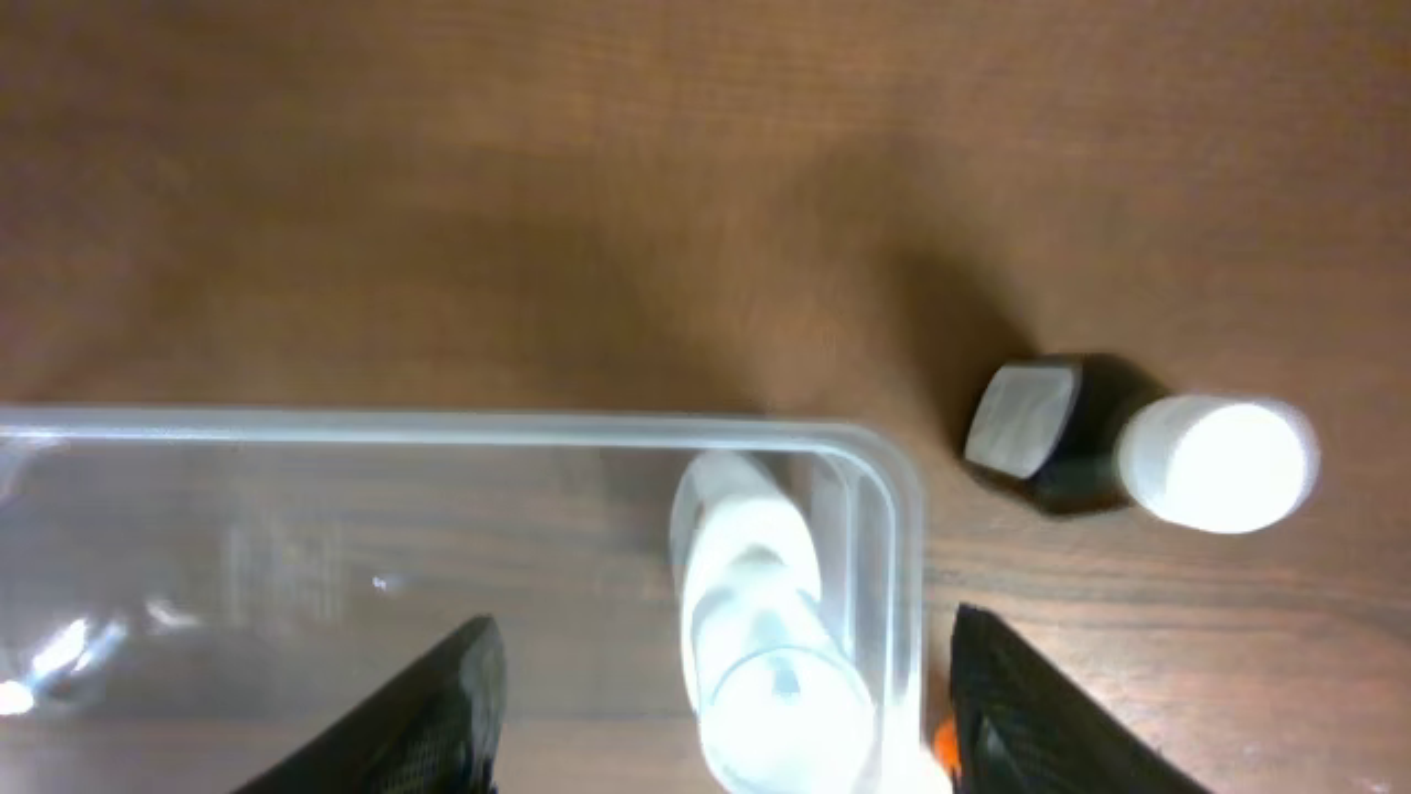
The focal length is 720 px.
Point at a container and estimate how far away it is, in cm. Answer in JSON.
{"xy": [252, 552], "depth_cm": 26.1}
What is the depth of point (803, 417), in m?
0.265
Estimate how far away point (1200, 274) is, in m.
0.268
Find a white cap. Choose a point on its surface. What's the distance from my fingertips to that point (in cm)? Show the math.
Where the fingertips would meet: at (697, 657), depth ≈ 9.5 cm
White cap: at (1218, 455), depth ≈ 15.5 cm
Forward = object depth - fingertip depth = 15.5 - 9.5 = 6.0 cm
Right of the fingertips ≈ 11.4 cm
Down from the fingertips ≈ -2.1 cm
Total distance = √(forward² + right² + down²) = √(6.0² + 11.4² + (-2.1)²) = 13.1 cm
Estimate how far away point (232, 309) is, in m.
0.256
